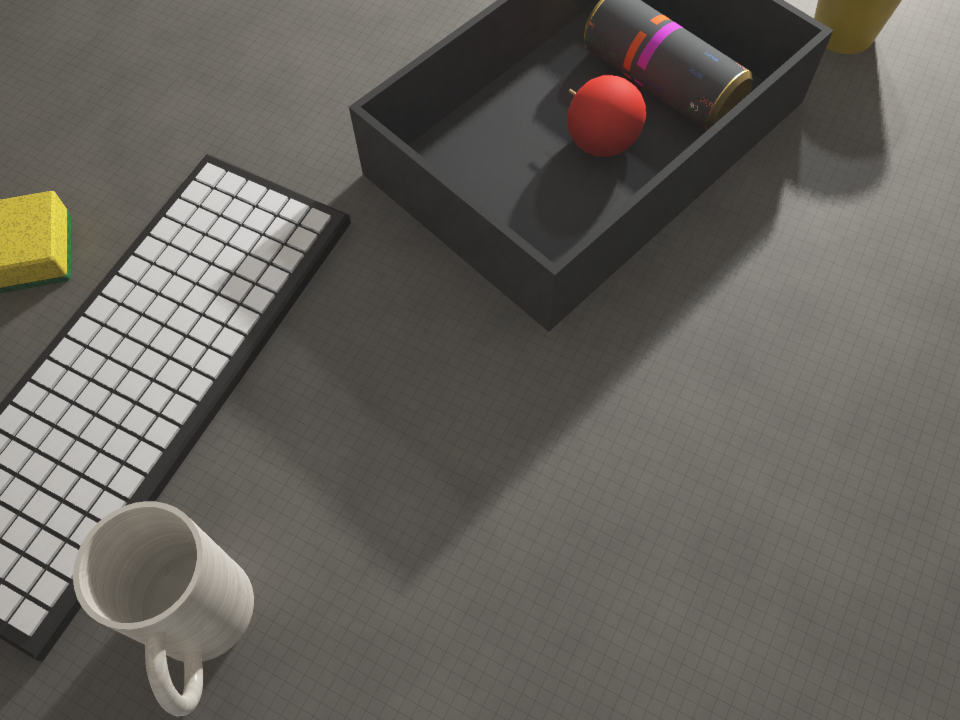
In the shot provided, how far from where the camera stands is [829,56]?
0.747 m

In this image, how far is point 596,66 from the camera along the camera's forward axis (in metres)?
0.742

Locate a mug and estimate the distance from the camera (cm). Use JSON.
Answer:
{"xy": [153, 576], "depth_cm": 54.0}

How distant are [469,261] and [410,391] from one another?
0.110 meters

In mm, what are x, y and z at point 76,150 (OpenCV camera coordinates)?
(-323, -168, 715)

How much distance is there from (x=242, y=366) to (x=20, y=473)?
0.154 m

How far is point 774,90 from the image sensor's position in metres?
0.649

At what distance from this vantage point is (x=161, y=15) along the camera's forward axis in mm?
782

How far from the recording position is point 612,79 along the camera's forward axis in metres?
0.658

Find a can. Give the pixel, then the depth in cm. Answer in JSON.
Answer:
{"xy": [667, 60], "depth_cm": 68.1}

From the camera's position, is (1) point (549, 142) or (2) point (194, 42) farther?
(2) point (194, 42)

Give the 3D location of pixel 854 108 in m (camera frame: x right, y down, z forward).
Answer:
(0.303, -0.203, 0.721)

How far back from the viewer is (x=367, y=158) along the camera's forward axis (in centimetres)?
67.0

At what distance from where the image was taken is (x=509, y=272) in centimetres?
61.4

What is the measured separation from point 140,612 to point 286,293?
0.232 meters

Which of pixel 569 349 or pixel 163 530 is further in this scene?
pixel 569 349

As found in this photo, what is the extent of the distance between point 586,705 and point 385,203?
0.386 m

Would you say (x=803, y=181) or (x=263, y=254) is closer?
(x=263, y=254)

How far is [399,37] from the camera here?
0.765 m
